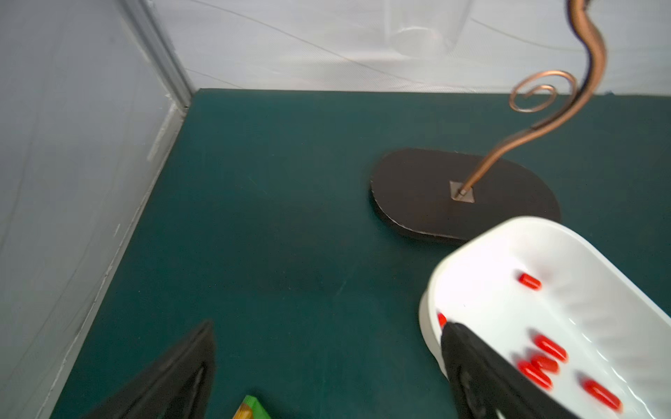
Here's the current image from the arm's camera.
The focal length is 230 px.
spatial distance the surface at (x=589, y=352) to the surface at (x=398, y=54) (centimeters): 40.2
farther target (the surface at (x=463, y=144), the surface at (x=325, y=398)): surface at (x=463, y=144)
farther of the surface at (x=420, y=152) and the surface at (x=386, y=284): surface at (x=420, y=152)
camera range to the surface at (x=467, y=315) (centimeters): 22.9
range to the surface at (x=589, y=352) (centimeters): 21.3
measured distance the surface at (x=420, y=152) to the surface at (x=386, y=284) (centimeters): 16.1
the surface at (x=398, y=54) camera depth (centimeters): 36.8
